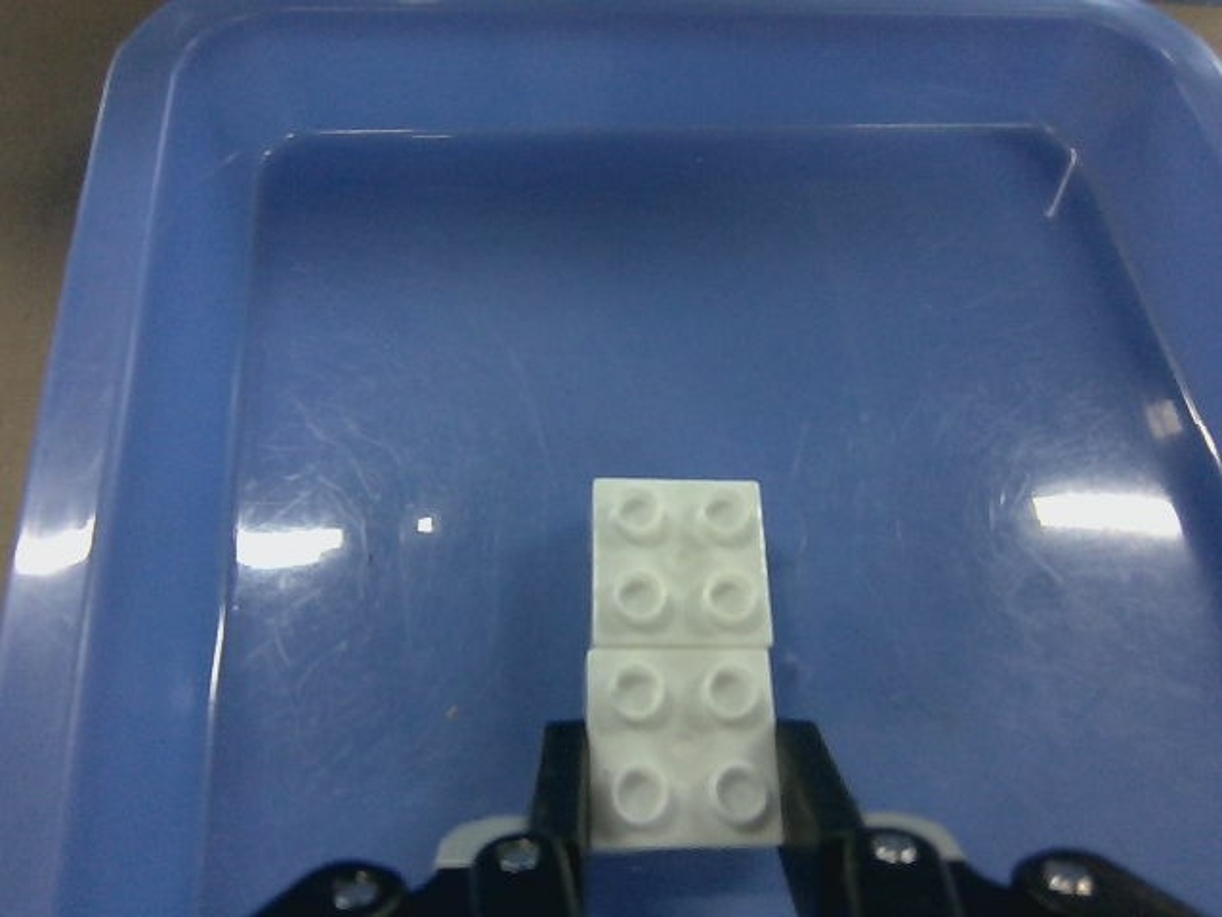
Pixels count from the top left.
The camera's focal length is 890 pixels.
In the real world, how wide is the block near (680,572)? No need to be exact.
I'd estimate 0.03 metres.
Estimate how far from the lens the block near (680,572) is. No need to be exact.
Somewhere near 0.16 metres.
